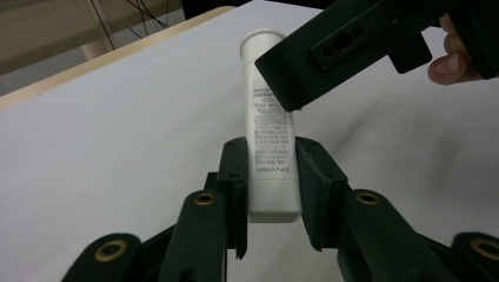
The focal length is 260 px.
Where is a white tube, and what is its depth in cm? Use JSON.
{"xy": [274, 205], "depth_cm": 8.2}
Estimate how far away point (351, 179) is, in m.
0.177
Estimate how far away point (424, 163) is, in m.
0.181
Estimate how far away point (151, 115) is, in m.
0.253
